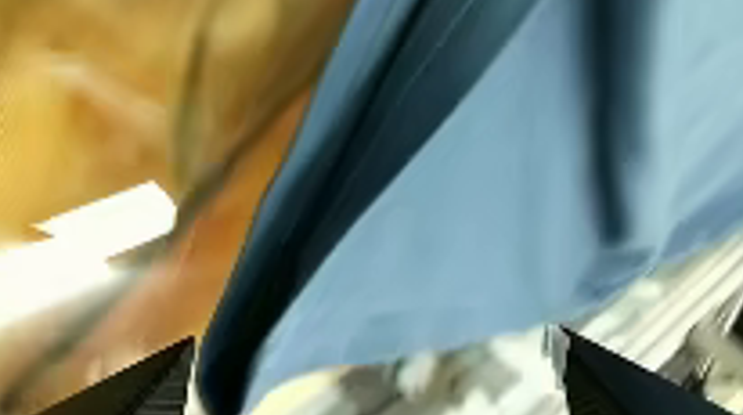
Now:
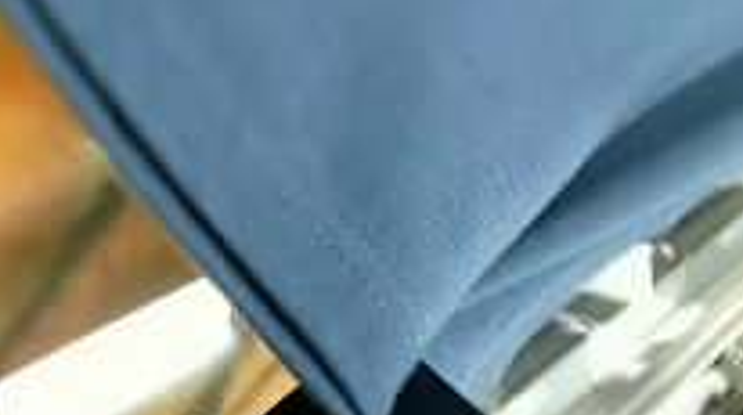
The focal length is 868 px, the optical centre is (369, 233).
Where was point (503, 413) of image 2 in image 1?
[537, 374]
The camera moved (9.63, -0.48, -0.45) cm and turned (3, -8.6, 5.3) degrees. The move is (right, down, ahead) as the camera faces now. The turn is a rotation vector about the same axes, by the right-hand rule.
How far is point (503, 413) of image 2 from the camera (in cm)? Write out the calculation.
Match in image 1: (537, 374)
Lens distortion: small
With the camera's turn undone = (537, 374) rotated by (-3, 8.6, -5.3) degrees = (695, 405)
Shift in x = 695 - 503 = 192 px
Pixels from centre = 695 - 369 = 326 px
Depth = (focal length · move right - pixels from centre · move ahead) / shift = (868 · 9.63 - 326 · (-0.45)) / 192 = (8358.84 - (-146.7)) / 192 = 8505.54 / 192 = 44.3 cm
